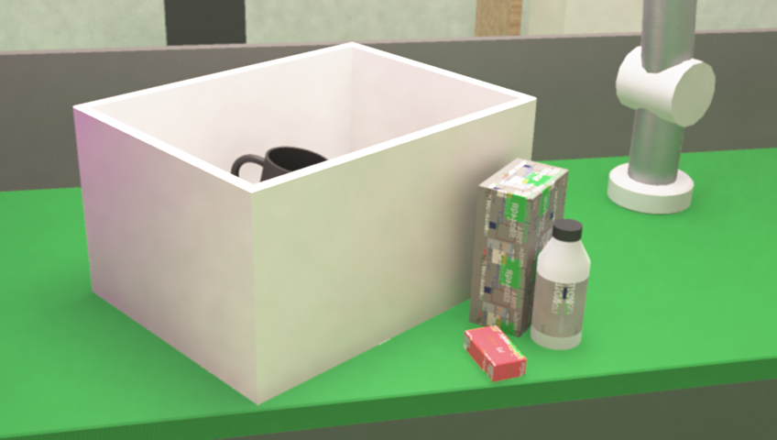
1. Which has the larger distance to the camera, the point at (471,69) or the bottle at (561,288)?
That would be the point at (471,69).
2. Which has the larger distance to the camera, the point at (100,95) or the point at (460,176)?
That would be the point at (100,95).
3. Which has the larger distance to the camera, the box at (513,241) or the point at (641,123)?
That would be the point at (641,123).
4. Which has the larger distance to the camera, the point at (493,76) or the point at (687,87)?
That would be the point at (493,76).
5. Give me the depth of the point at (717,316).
Its depth is about 3.8 ft.
